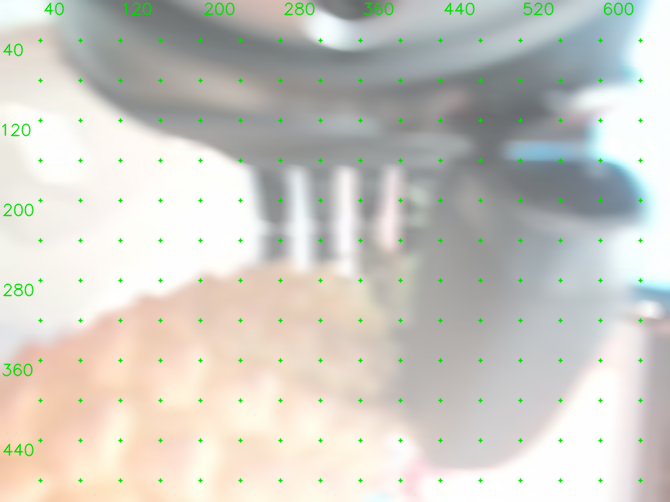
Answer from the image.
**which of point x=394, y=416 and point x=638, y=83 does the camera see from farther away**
The more distant is point x=394, y=416.

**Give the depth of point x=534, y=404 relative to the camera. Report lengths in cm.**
It's roughly 8 cm from the lens.

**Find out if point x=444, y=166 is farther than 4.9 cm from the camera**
yep

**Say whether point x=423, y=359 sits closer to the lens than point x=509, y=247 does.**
nope

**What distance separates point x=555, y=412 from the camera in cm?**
About 8 cm.

